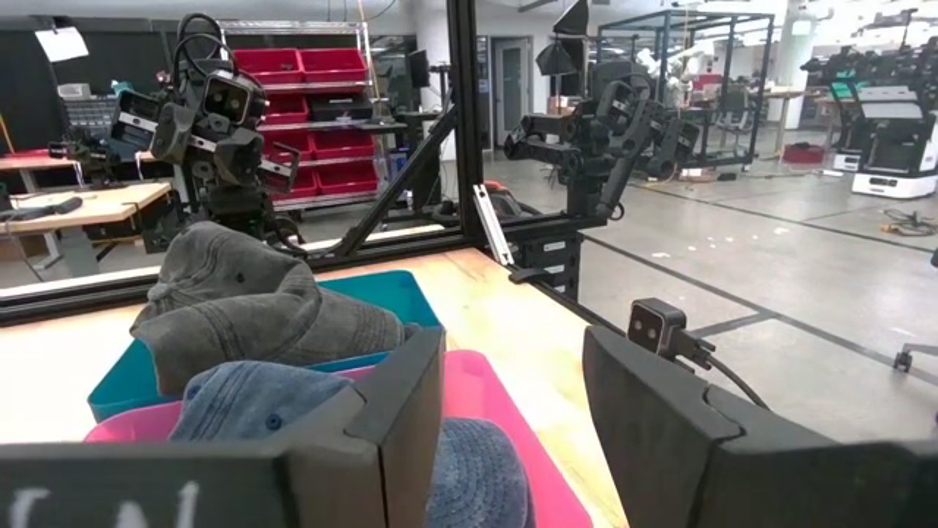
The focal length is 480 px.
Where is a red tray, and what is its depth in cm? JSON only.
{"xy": [343, 178], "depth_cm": 373.7}
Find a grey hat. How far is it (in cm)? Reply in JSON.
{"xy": [239, 307], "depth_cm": 34.3}
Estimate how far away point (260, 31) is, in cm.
377.6
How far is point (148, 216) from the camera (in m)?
2.199
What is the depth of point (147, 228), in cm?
211.6
